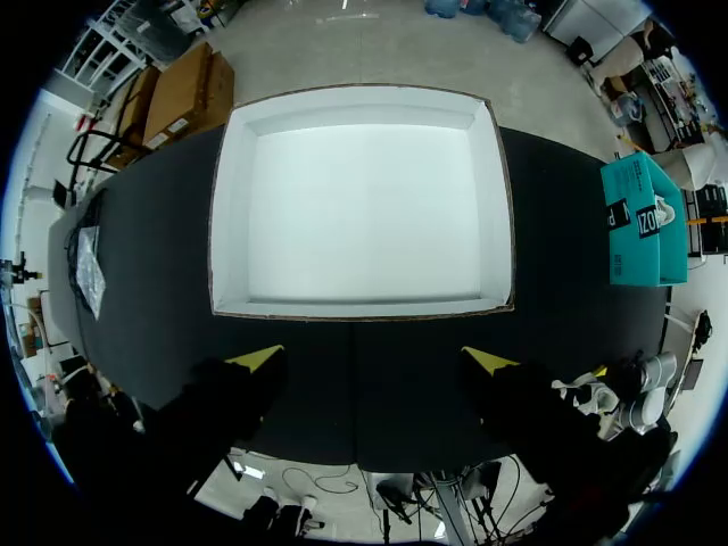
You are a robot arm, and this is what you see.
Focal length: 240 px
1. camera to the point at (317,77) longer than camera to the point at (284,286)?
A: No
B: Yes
B: Yes
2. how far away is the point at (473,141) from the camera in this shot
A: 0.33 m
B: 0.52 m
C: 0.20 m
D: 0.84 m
A: 0.33 m
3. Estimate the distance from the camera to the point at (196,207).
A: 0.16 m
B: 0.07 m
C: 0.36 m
C: 0.36 m
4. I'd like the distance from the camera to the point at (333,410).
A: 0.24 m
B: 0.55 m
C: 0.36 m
C: 0.36 m
